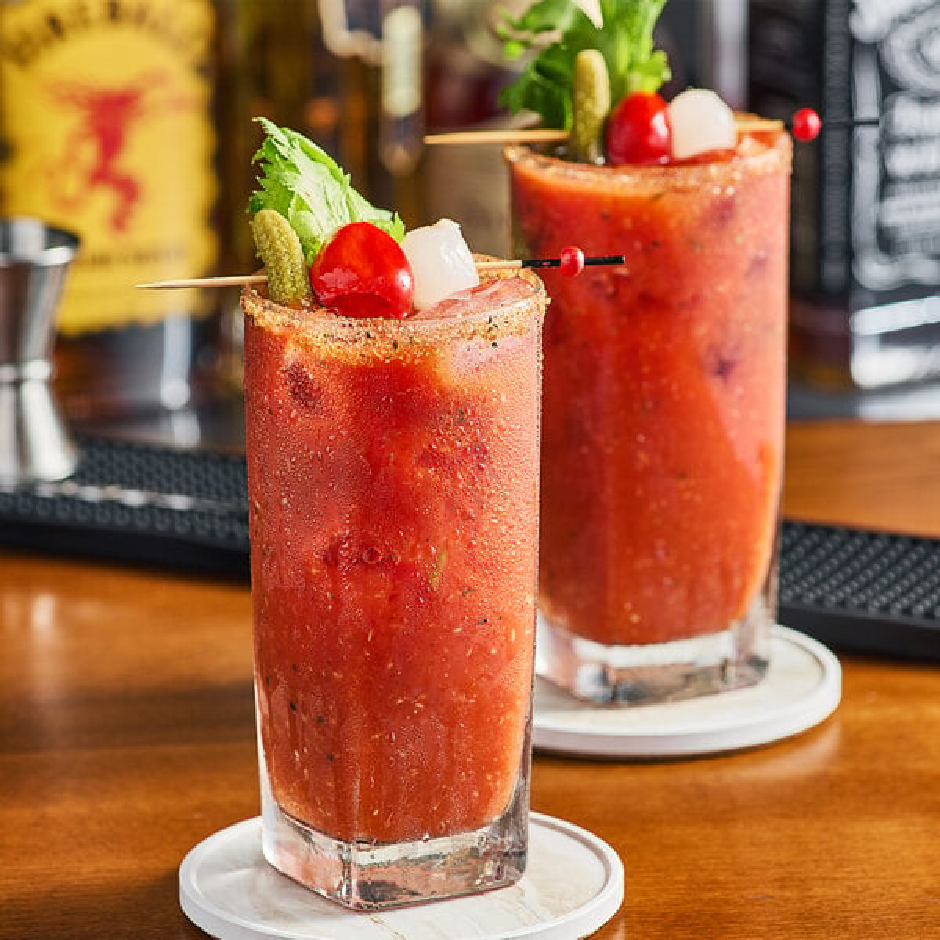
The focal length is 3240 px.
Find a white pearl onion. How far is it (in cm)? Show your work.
Position in the image: (439, 262)
Endpoints: (437, 221), (441, 300)
Span in the image = sqrt((441 - 437)^2 + (300 - 221)^2) = 79 px
Actual span ≈ 1.8 cm
Distance = focal length * actual span / span in the image = 3240 * 1.8 / 79 = 73.8 cm
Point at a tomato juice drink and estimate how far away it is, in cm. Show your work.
Position in the image: (394, 588)
Endpoints: (394, 903), (398, 320)
Span in the image = sqrt((398 - 394)^2 + (903 - 320)^2) = 583 px
Actual span ≈ 13.4 cm
Distance = focal length * actual span / span in the image = 3240 * 13.4 / 583 = 74.5 cm
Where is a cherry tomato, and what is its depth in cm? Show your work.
Position in the image: (362, 273)
Endpoints: (320, 249), (411, 301)
Span in the image = sqrt((411 - 320)^2 + (301 - 249)^2) = 105 px
Actual span ≈ 2.3 cm
Distance = focal length * actual span / span in the image = 3240 * 2.3 / 105 = 71.0 cm
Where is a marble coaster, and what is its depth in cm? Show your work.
Position in the image: (502, 914)
Endpoints: (179, 895), (621, 892)
Span in the image = sqrt((621 - 179)^2 + (895 - 892)^2) = 442 px
Actual span ≈ 10.3 cm
Distance = focal length * actual span / span in the image = 3240 * 10.3 / 442 = 75.5 cm
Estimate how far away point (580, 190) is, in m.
0.843
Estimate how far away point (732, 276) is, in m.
0.855
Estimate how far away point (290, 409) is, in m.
0.733
